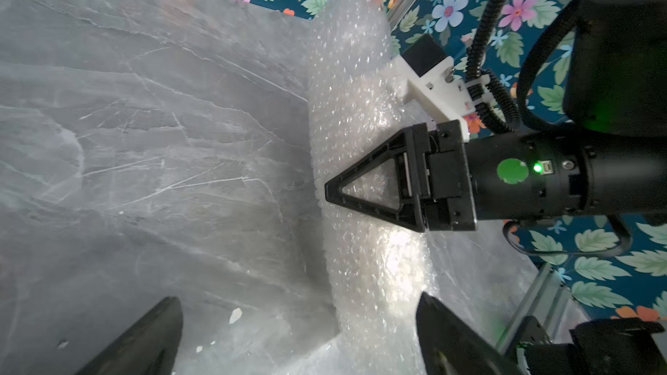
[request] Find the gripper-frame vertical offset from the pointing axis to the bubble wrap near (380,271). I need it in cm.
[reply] 4.8 cm down
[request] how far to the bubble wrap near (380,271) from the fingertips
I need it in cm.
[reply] around 9.3 cm
